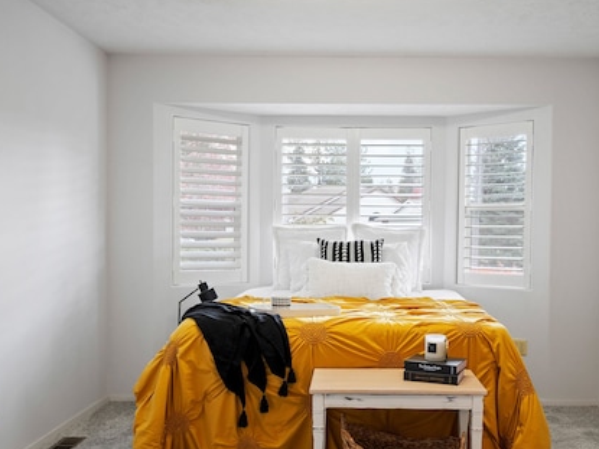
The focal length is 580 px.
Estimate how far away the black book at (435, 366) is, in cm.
238.3
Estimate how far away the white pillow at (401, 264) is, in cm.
411.3
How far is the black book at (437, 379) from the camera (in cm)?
236.5
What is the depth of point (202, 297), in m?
3.350
